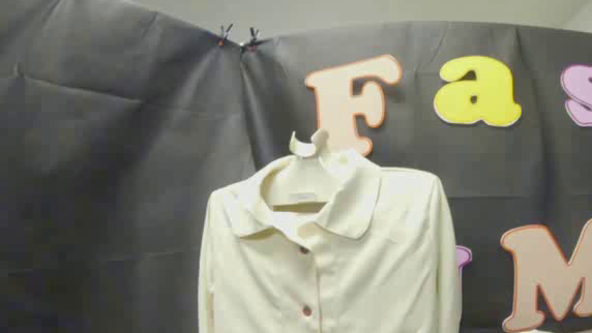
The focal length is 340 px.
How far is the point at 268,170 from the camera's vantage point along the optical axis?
0.573 m

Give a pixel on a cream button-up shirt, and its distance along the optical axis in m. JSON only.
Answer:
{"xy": [333, 295], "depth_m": 0.448}

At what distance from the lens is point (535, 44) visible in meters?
0.790

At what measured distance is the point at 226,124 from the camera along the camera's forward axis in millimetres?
978

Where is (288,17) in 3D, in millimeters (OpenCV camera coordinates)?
(-122, -1011, 1853)

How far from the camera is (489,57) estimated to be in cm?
82.9

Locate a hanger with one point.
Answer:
(315,150)

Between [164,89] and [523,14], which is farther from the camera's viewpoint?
[523,14]

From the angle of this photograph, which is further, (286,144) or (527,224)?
(286,144)

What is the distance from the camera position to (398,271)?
424mm

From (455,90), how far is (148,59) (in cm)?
85.9

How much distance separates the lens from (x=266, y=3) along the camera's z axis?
1.875m

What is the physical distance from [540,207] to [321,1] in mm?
1741

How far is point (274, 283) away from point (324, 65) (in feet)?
2.494

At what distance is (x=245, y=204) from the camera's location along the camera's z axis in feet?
1.821

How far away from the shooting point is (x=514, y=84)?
77.8 cm

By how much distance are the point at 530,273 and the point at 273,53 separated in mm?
1077

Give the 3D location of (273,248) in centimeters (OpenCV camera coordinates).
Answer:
(-3.9, 14.2, 51.3)

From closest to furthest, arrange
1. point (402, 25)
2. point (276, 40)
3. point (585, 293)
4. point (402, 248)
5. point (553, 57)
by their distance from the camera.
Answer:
point (402, 248), point (585, 293), point (553, 57), point (402, 25), point (276, 40)
